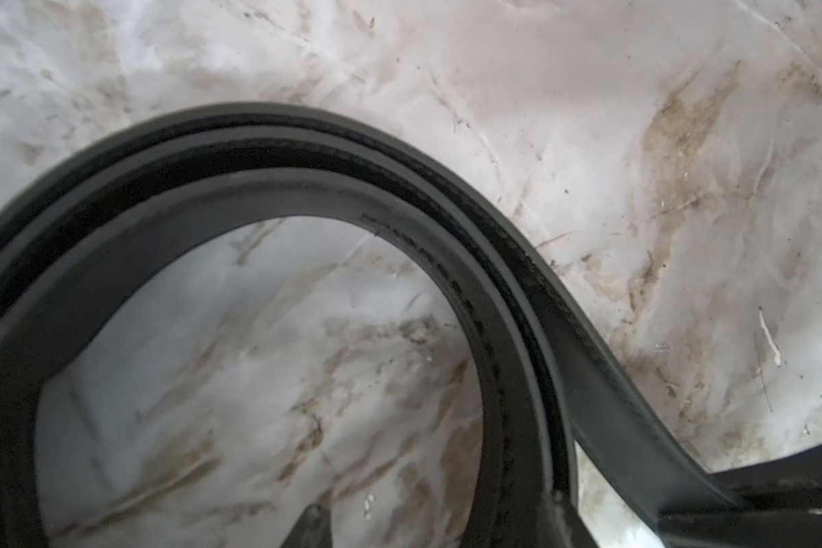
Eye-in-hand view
Q: Estimate how far the black belt seen at column 508, row 293 sits to the left or right of the gripper tips. Use cm.
A: 2.0 centimetres to the right
Q: Tell me the along-axis distance from the gripper's tips to the black belt seen at column 508, row 293. Use cm.
A: 2.7 centimetres
Q: Determine, in the wrist camera frame, whether the TCP must shift up or down to point straight at the black belt seen at column 508, row 293.
A: up
